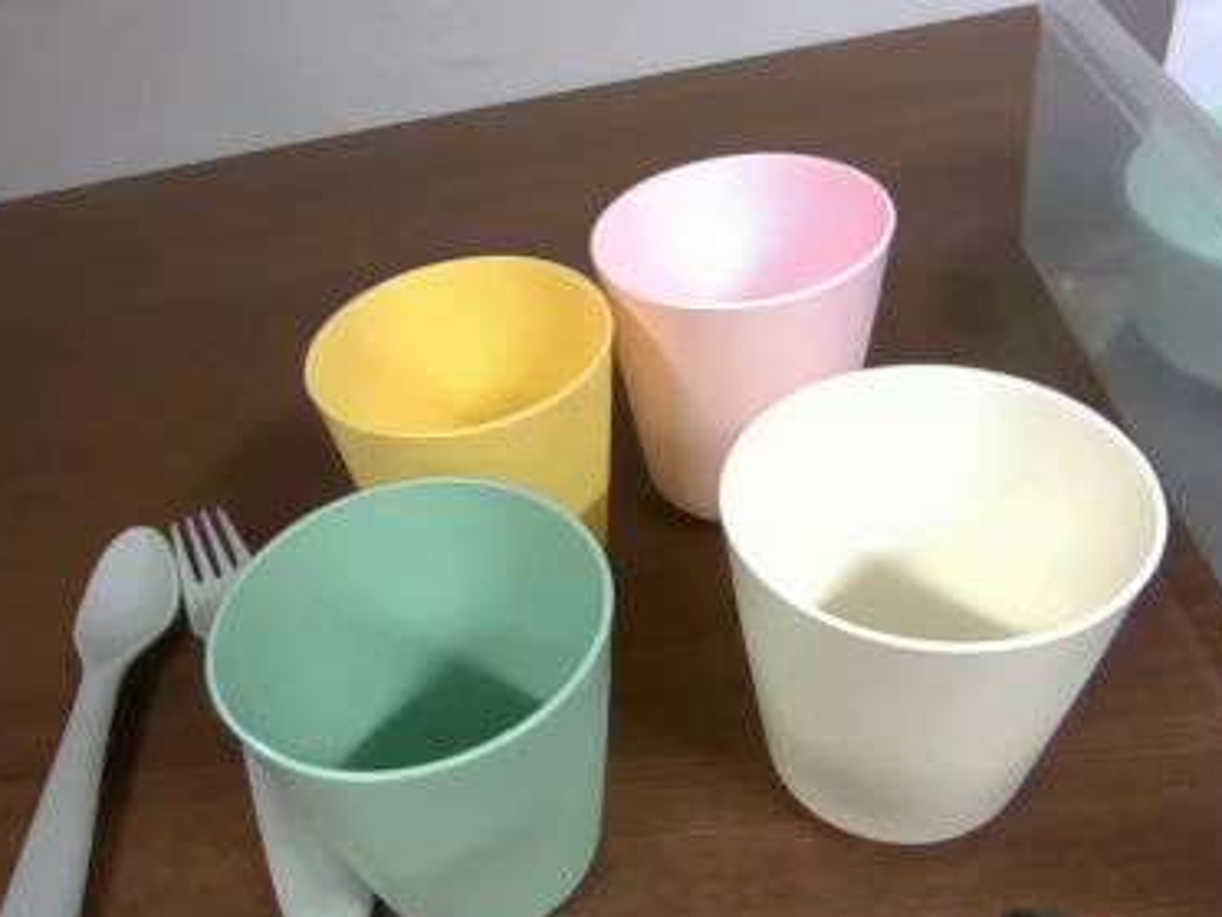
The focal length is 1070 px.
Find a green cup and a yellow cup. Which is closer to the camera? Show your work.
Green cup: at (408, 639), depth ≈ 25.1 cm
Yellow cup: at (461, 356), depth ≈ 29.8 cm
Depths: 25.1 < 29.8
Closer to the camera: green cup
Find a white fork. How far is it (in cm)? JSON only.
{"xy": [323, 892], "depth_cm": 25.2}
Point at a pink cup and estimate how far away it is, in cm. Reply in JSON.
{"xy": [737, 244], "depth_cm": 31.0}
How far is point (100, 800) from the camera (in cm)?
29.1
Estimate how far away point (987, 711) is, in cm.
18.5
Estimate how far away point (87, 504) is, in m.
0.386
